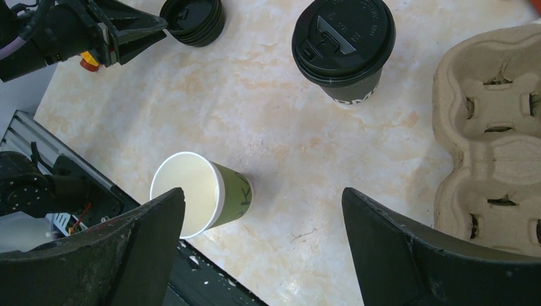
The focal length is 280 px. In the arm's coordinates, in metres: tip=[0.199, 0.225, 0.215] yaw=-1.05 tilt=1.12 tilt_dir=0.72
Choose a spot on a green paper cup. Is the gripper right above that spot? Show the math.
Green paper cup: at (186, 172)
Going straight down, the gripper lands at: (329, 205)
Gap right in the picture: about -0.140 m
Gap up in the picture: about 0.034 m
Picture right, in the arm's axes = (cos(yaw), sin(yaw)) = (cos(-1.05), sin(-1.05)) = (0.498, -0.867)
Picture up, in the arm's axes = (-sin(yaw), cos(yaw)) = (0.867, 0.498)
Move = gap right * picture right + gap up * picture up = -0.140 * (0.498, -0.867) + 0.034 * (0.867, 0.498) = (-0.040, 0.138) m
New position = tip + move = (0.199, 0.225) + (-0.040, 0.138) = (0.159, 0.363) m
Distance to move = sqrt((-0.040)^2 + 0.138^2) = 0.144 m
Lined up (within 0.02 m)? 0.144 >= 0.02, so no
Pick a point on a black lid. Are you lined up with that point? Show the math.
Black lid: at (344, 34)
Going straight down, the gripper lands at: (329, 205)
Gap right in the picture: about 0.042 m
Gap up in the picture: about 0.139 m
Picture right, in the arm's axes = (cos(yaw), sin(yaw)) = (cos(-1.05), sin(-1.05)) = (0.498, -0.867)
Picture up, in the arm's axes = (-sin(yaw), cos(yaw)) = (0.867, 0.498)
Move = gap right * picture right + gap up * picture up = 0.042 * (0.498, -0.867) + 0.139 * (0.867, 0.498) = (0.141, 0.033) m
New position = tip + move = (0.199, 0.225) + (0.141, 0.033) = (0.340, 0.258) m
Distance to move = sqrt(0.141^2 + 0.033^2) = 0.145 m
Lined up (within 0.02 m)? 0.145 >= 0.02, so no
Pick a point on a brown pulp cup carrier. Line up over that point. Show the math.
Brown pulp cup carrier: at (487, 78)
Going straight down, the gripper lands at: (329, 205)
Gap right in the picture: about 0.161 m
Gap up in the picture: about 0.113 m
Picture right, in the arm's axes = (cos(yaw), sin(yaw)) = (cos(-1.05), sin(-1.05)) = (0.498, -0.867)
Picture up, in the arm's axes = (-sin(yaw), cos(yaw)) = (0.867, 0.498)
Move = gap right * picture right + gap up * picture up = 0.161 * (0.498, -0.867) + 0.113 * (0.867, 0.498) = (0.178, -0.083) m
New position = tip + move = (0.199, 0.225) + (0.178, -0.083) = (0.377, 0.142) m
Distance to move = sqrt(0.178^2 + (-0.083)^2) = 0.196 m
Lined up to begin with (within 0.02 m)? 0.196 >= 0.02, so no
